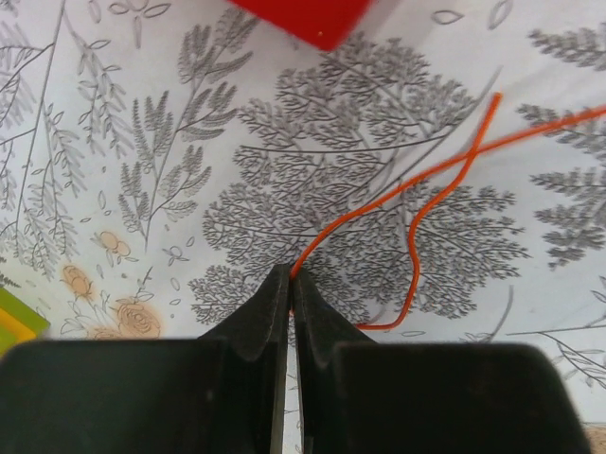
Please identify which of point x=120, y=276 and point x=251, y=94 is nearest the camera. Point x=251, y=94
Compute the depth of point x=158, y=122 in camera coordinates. 13.5 centimeters
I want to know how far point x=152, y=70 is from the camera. 12.5 centimeters
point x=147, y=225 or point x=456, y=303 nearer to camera Point x=456, y=303
